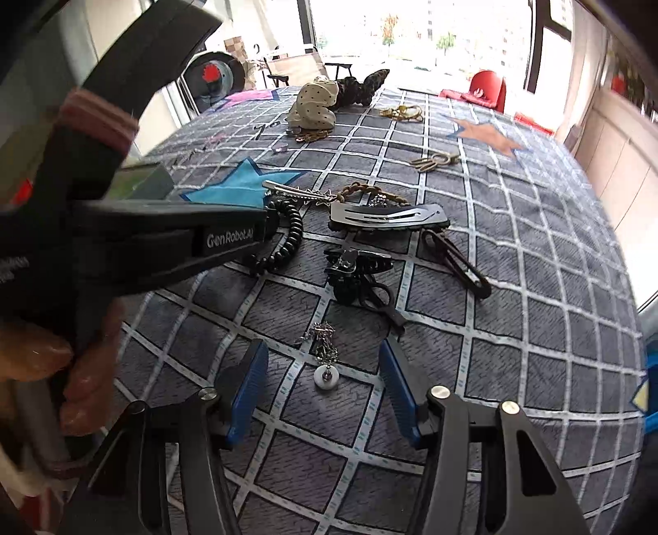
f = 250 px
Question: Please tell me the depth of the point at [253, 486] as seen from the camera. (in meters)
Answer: 0.092

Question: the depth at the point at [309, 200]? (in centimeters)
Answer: 19.2

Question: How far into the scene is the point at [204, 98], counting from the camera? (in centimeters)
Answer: 129.0

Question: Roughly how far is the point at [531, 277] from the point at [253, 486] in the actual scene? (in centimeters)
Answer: 21.7

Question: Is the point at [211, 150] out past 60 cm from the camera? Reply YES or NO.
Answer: NO

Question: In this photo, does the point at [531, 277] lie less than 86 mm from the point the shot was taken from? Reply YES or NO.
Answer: NO

